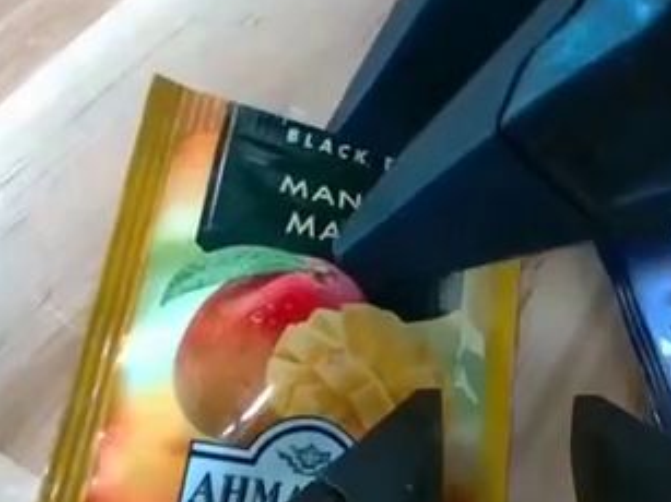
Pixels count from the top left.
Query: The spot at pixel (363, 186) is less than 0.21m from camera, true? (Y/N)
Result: Y
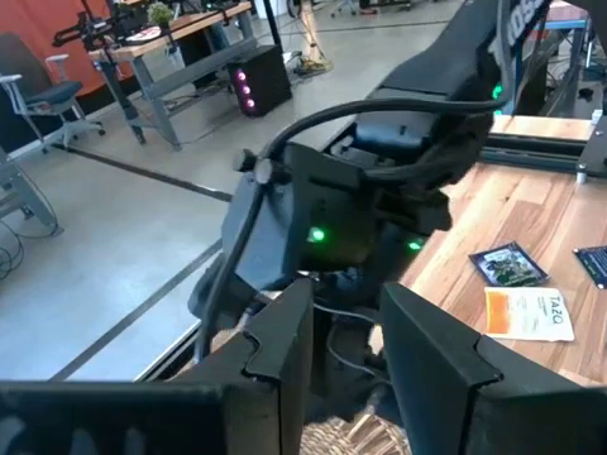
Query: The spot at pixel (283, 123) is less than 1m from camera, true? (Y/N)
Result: N
